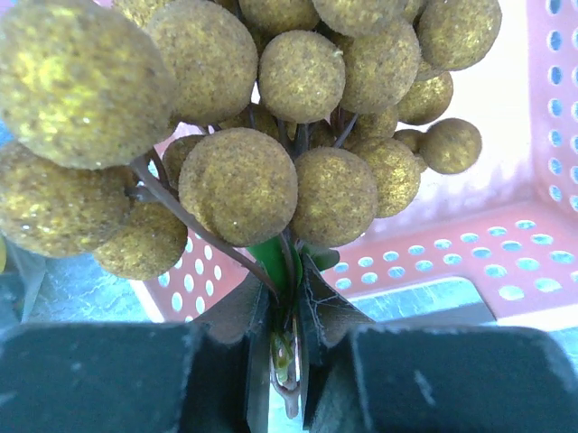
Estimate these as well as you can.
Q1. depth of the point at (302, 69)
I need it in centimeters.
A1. 8.3

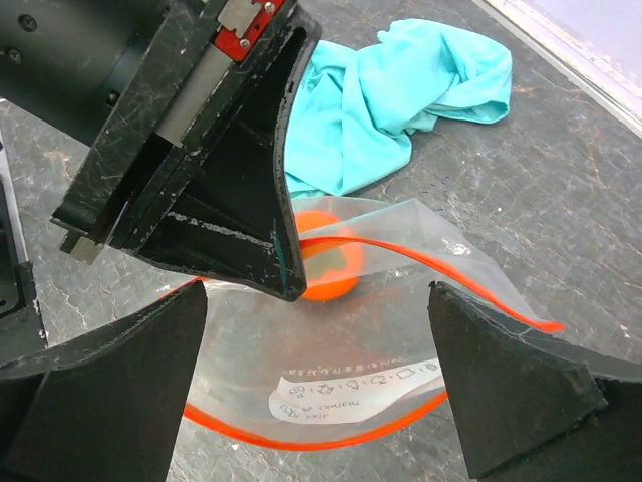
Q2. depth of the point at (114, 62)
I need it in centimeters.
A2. 10.2

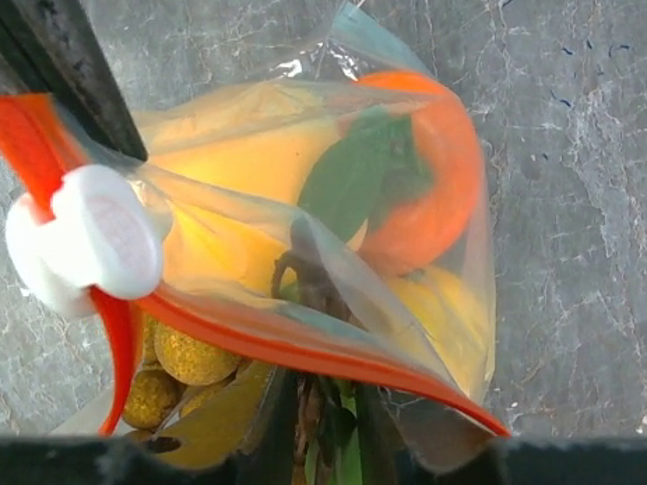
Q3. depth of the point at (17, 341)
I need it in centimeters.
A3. 28.6

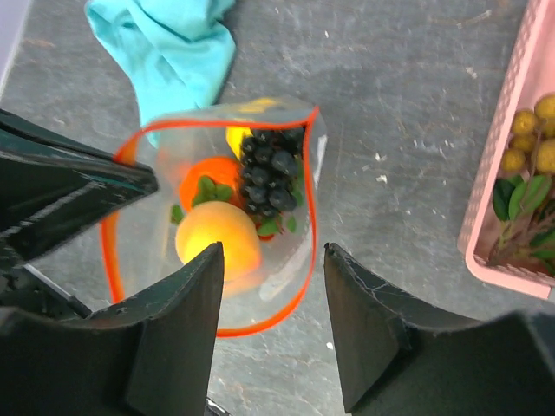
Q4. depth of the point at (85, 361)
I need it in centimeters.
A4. 4.7

